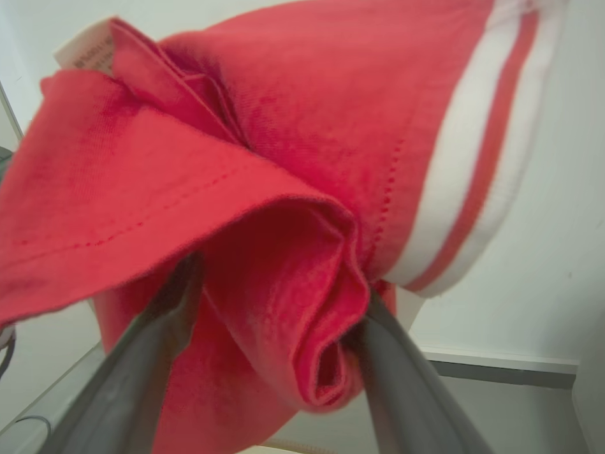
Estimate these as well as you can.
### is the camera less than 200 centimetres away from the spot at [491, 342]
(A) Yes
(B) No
(A) Yes

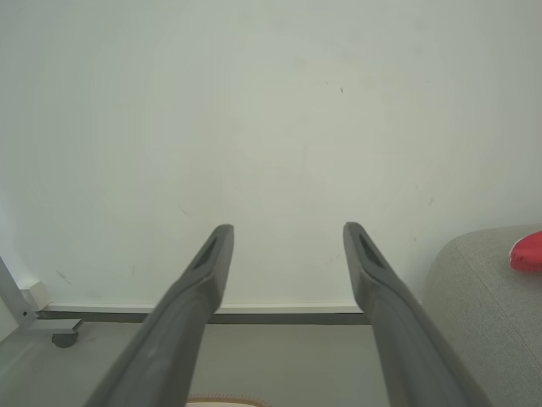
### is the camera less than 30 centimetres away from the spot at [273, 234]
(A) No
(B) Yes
(A) No

